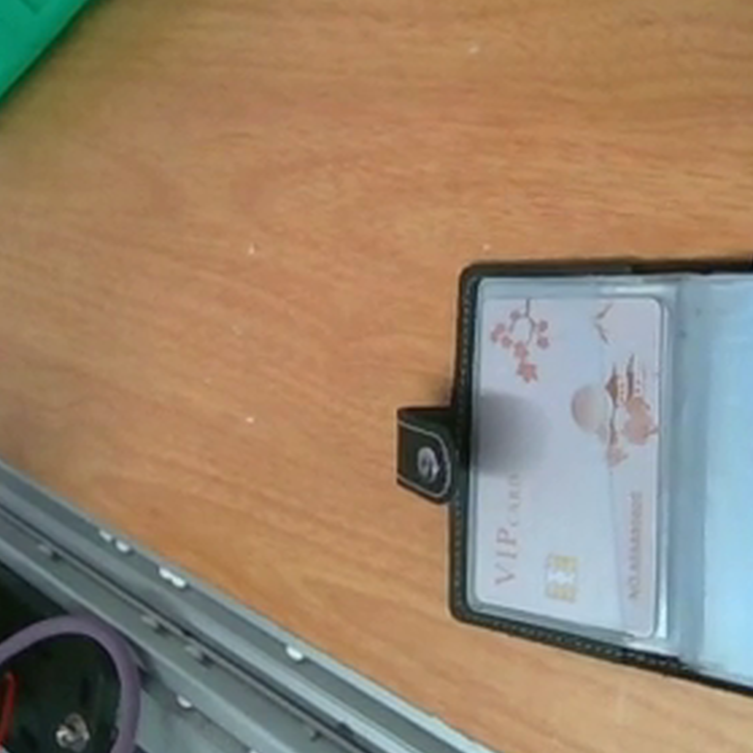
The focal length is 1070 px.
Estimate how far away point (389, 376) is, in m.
0.337
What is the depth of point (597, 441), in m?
0.276
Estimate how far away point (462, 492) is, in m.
0.306
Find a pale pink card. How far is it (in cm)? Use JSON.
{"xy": [570, 460], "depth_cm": 28.1}
